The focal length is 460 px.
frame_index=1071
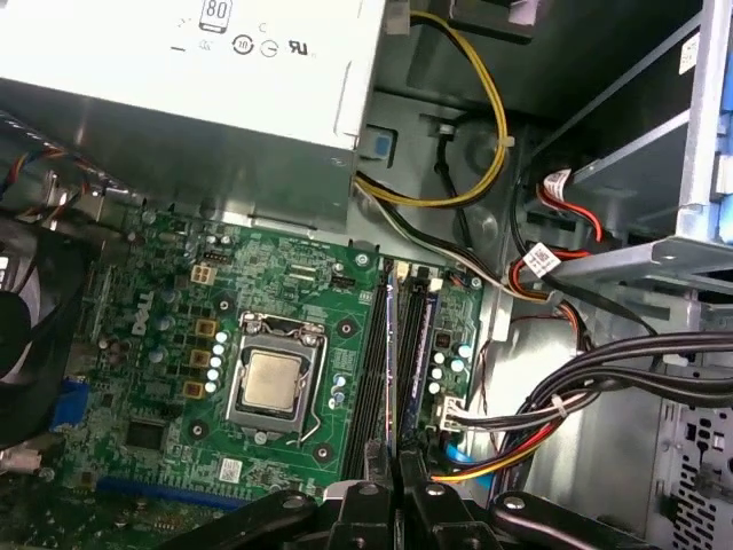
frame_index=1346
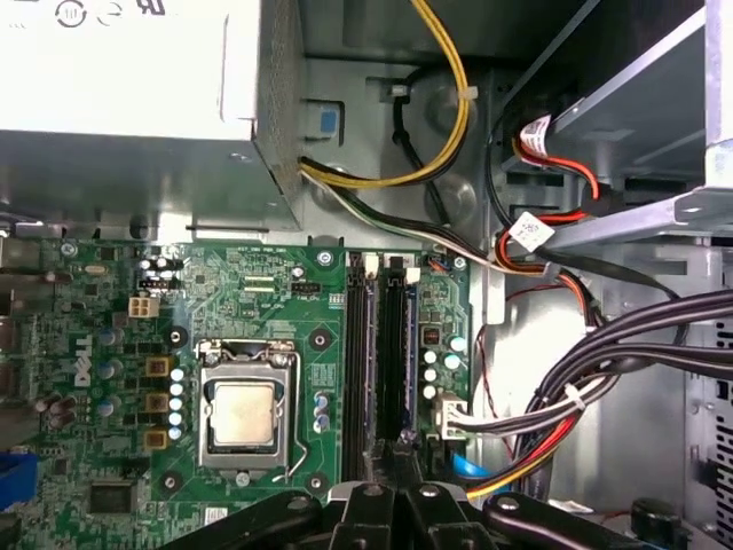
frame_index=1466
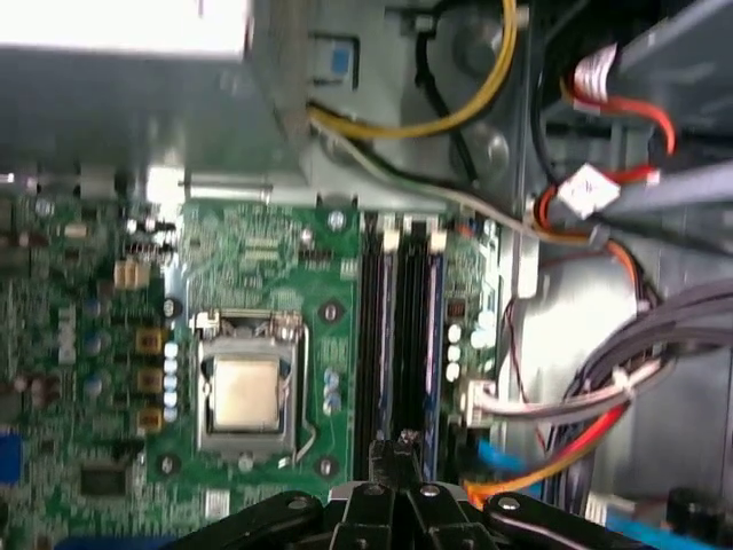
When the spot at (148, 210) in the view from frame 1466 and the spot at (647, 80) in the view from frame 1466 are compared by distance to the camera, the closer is the spot at (647, 80) in the view from frame 1466.
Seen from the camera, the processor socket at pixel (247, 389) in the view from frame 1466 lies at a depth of 21 cm.
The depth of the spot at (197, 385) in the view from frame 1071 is 26 cm.
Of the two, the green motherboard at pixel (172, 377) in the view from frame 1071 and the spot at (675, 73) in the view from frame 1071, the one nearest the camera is the spot at (675, 73) in the view from frame 1071.
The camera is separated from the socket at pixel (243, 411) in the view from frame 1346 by 23 cm.
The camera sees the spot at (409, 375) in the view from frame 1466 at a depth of 21 cm.
